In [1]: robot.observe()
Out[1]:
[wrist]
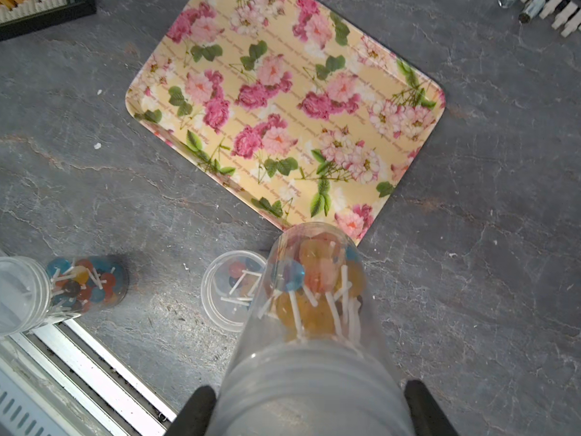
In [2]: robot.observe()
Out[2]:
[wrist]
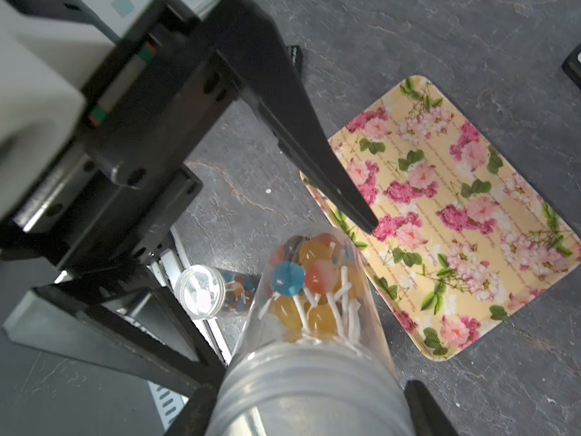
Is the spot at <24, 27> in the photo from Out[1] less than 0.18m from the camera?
no
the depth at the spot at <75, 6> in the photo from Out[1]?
0.383m
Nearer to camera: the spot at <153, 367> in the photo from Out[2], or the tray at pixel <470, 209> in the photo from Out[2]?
the spot at <153, 367> in the photo from Out[2]
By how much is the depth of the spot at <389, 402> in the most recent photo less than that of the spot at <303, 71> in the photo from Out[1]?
0.292m
